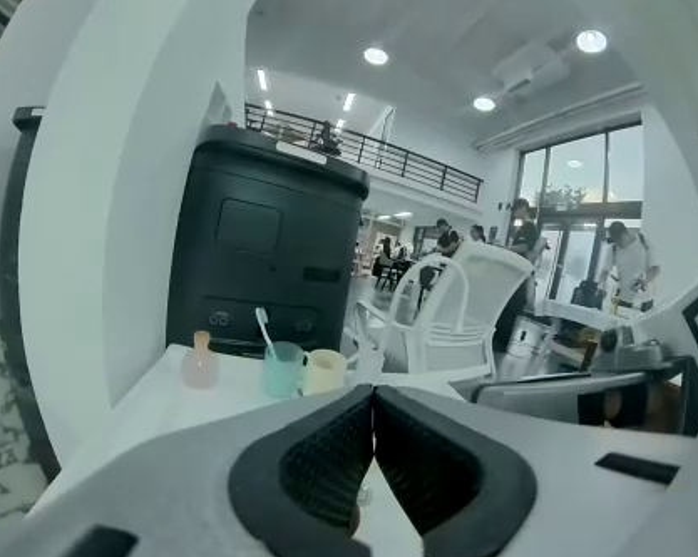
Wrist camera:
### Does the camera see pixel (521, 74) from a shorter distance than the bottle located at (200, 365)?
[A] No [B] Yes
[A] No

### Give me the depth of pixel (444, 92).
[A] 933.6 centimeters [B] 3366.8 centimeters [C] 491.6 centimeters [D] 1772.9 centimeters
[C] 491.6 centimeters

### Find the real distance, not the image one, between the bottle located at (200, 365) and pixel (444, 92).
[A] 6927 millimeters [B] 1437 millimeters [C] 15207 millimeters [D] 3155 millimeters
[A] 6927 millimeters

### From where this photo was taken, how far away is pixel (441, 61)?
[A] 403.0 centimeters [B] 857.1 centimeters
[A] 403.0 centimeters

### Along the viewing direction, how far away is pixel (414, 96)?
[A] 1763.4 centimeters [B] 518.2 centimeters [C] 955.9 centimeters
[B] 518.2 centimeters

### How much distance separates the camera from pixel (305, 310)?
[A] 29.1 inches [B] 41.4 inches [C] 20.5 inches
[A] 29.1 inches

